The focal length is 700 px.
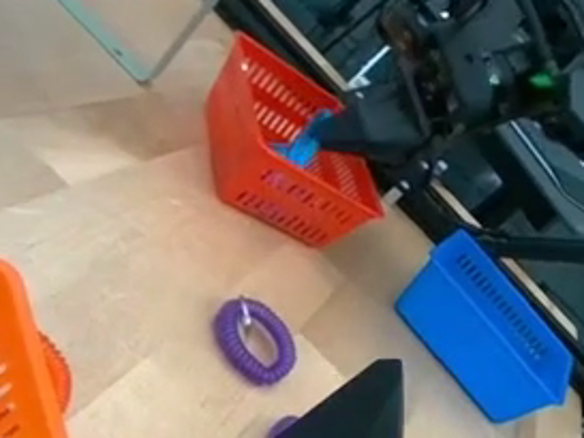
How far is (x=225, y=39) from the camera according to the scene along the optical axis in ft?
2.42

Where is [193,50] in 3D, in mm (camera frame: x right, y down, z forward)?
(-84, -150, 663)

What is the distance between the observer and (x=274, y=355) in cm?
41.9

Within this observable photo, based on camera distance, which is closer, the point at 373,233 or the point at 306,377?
the point at 306,377

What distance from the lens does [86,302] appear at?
36.0 cm

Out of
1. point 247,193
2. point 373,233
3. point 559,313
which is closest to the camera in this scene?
point 247,193

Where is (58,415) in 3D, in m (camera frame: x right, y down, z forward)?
(-0.071, 0.062, 0.228)

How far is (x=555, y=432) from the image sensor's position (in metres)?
0.62

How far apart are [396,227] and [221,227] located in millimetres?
267

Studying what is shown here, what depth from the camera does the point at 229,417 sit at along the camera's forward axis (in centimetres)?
36.5

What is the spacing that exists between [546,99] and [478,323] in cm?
18.2

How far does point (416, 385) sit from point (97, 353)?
258 millimetres

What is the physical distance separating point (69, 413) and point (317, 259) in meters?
0.27

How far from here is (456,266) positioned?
23.59 inches

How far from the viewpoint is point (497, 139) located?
1067 millimetres

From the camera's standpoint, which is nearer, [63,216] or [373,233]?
[63,216]

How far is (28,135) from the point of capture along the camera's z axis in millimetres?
422

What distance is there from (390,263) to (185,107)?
22.2 cm

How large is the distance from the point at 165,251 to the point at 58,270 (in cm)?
7.8

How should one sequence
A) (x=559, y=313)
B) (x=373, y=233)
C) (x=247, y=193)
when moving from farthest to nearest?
(x=559, y=313), (x=373, y=233), (x=247, y=193)

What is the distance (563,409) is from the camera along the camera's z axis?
0.68 metres

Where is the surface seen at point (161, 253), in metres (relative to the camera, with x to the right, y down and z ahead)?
(-0.073, 0.021, 0.426)

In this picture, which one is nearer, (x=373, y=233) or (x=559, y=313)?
(x=373, y=233)
